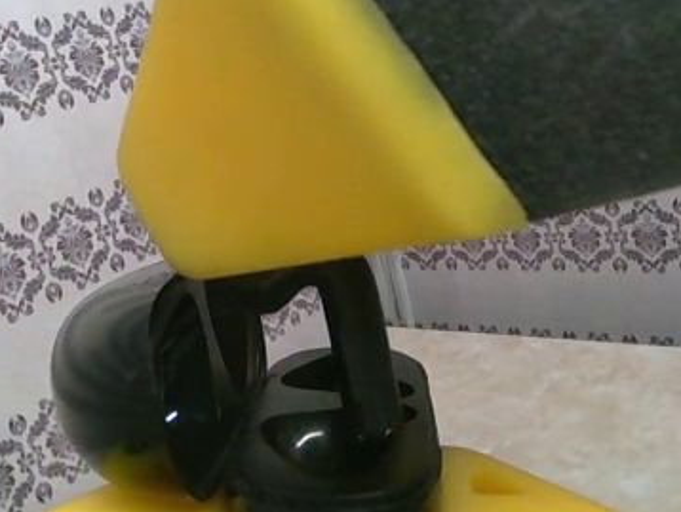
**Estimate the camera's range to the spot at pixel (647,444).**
around 20 in

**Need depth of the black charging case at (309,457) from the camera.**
around 3 in

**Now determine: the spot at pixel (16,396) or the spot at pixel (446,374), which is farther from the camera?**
the spot at pixel (446,374)

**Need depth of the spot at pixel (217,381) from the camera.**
around 3 in

